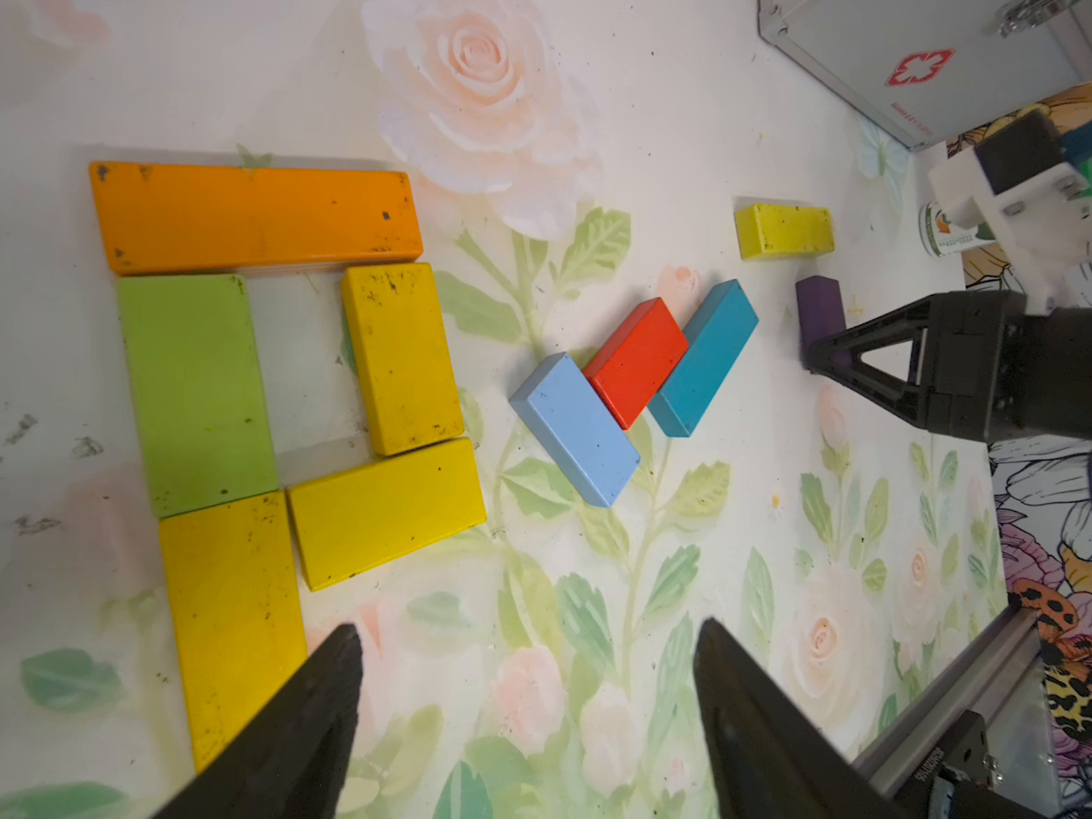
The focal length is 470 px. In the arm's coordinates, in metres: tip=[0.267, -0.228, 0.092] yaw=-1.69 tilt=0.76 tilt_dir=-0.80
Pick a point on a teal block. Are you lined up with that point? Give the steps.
Teal block: pixel (702, 356)
Spot straight below the gripper: (409, 557)
Offset right in the image ≈ 0.147 m
Offset up in the image ≈ 0.079 m
Image right, in the arm's axes = (cos(yaw), sin(yaw)) = (cos(-1.69), sin(-1.69)) = (-0.119, -0.993)
Image up, in the arm's axes = (-sin(yaw), cos(yaw)) = (0.993, -0.119)
Move = offset right × image right + offset up × image up = 0.147 × (-0.119, -0.993) + 0.079 × (0.993, -0.119) = (0.061, -0.155) m
Goal = tip + move = (0.267, -0.228) + (0.061, -0.155) = (0.328, -0.383) m
Distance to move = √(0.061² + (-0.155)²) = 0.167 m
Lined up (within 0.02 m)? 0.167 ≥ 0.02, so no
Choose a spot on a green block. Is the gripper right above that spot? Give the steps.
Green block: pixel (197, 394)
Spot straight below the gripper: (409, 557)
Offset right in the image ≈ -0.065 m
Offset up in the image ≈ 0.052 m
Image right, in the arm's axes = (cos(yaw), sin(yaw)) = (cos(-1.69), sin(-1.69)) = (-0.119, -0.993)
Image up, in the arm's axes = (-sin(yaw), cos(yaw)) = (0.993, -0.119)
Move = offset right × image right + offset up × image up = -0.065 × (-0.119, -0.993) + 0.052 × (0.993, -0.119) = (0.059, 0.058) m
Goal = tip + move = (0.267, -0.228) + (0.059, 0.058) = (0.326, -0.170) m
Distance to move = √(0.059² + 0.058²) = 0.083 m
Lined up (within 0.02 m)? 0.083 ≥ 0.02, so no
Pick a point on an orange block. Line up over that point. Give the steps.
Orange block: pixel (255, 214)
Spot straight below the gripper: (409, 557)
Offset right in the image ≈ -0.053 m
Offset up in the image ≈ 0.102 m
Image right, in the arm's axes = (cos(yaw), sin(yaw)) = (cos(-1.69), sin(-1.69)) = (-0.119, -0.993)
Image up, in the arm's axes = (-sin(yaw), cos(yaw)) = (0.993, -0.119)
Move = offset right × image right + offset up × image up = -0.053 × (-0.119, -0.993) + 0.102 × (0.993, -0.119) = (0.108, 0.040) m
Goal = tip + move = (0.267, -0.228) + (0.108, 0.040) = (0.375, -0.188) m
Distance to move = √(0.108² + 0.040²) = 0.115 m
Lined up before the move (within 0.02 m)? 0.115 ≥ 0.02, so no
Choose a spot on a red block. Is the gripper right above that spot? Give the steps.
Red block: pixel (636, 359)
Spot straight below the gripper: (409, 557)
Offset right in the image ≈ 0.101 m
Offset up in the image ≈ 0.074 m
Image right, in the arm's axes = (cos(yaw), sin(yaw)) = (cos(-1.69), sin(-1.69)) = (-0.119, -0.993)
Image up, in the arm's axes = (-sin(yaw), cos(yaw)) = (0.993, -0.119)
Move = offset right × image right + offset up × image up = 0.101 × (-0.119, -0.993) + 0.074 × (0.993, -0.119) = (0.061, -0.109) m
Goal = tip + move = (0.267, -0.228) + (0.061, -0.109) = (0.328, -0.337) m
Distance to move = √(0.061² + (-0.109)²) = 0.125 m
Lined up (within 0.02 m)? 0.125 ≥ 0.02, so no
